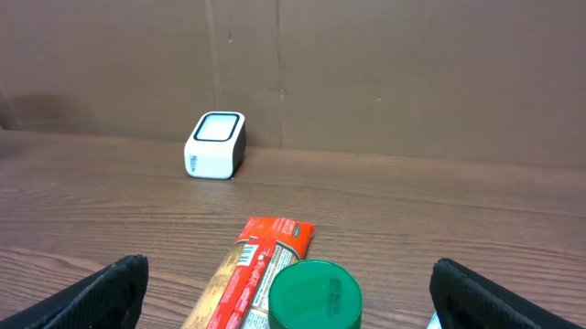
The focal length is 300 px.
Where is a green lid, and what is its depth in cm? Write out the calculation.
Position in the image: (314, 292)
Edges: (269, 294), (361, 294)
Apparent size = 361 − 269 = 92 px
Actual size ≈ 6.2 cm
Depth = focal length × actual size ÷ apparent size = 300 × 6.2 ÷ 92 = 20.2 cm
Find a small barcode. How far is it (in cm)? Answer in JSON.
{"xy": [249, 250], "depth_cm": 30.0}
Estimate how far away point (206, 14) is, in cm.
57.1
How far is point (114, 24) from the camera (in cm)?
62.6
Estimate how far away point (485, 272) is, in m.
0.32
